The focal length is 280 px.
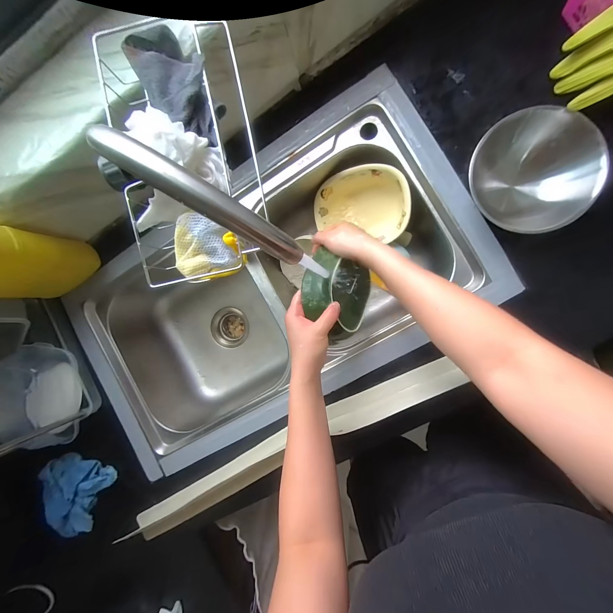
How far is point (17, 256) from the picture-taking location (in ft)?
1.467

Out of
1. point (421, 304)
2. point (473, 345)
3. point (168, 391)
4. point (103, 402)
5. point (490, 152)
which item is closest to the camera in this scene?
point (473, 345)

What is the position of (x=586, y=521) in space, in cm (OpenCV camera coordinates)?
(20.0, 15.4, 20.0)

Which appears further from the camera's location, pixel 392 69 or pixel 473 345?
pixel 392 69

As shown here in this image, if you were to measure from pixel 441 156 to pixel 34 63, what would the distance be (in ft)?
1.963

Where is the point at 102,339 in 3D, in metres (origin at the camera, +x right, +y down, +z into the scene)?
(-0.434, 0.071, 0.596)

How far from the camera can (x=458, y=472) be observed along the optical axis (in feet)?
1.230

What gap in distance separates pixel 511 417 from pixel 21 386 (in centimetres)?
82.9

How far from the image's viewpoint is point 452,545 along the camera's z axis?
22.8cm

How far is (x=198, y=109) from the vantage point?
30.3cm

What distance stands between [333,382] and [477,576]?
32.6 centimetres

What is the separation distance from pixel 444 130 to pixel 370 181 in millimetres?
158

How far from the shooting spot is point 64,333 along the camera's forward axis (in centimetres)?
58.8

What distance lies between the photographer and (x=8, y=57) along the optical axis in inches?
14.34

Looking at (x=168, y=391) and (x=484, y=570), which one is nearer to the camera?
(x=484, y=570)

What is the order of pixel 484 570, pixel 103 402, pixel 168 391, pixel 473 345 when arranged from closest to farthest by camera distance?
pixel 484 570 → pixel 473 345 → pixel 103 402 → pixel 168 391

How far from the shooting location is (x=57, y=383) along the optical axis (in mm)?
564

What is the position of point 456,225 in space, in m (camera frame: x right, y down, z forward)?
(0.250, -0.135, 0.468)

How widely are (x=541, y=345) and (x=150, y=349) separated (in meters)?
0.767

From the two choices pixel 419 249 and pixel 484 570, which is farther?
pixel 419 249

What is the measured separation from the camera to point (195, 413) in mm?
636

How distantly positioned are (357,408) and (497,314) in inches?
10.79

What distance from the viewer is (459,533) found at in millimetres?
236
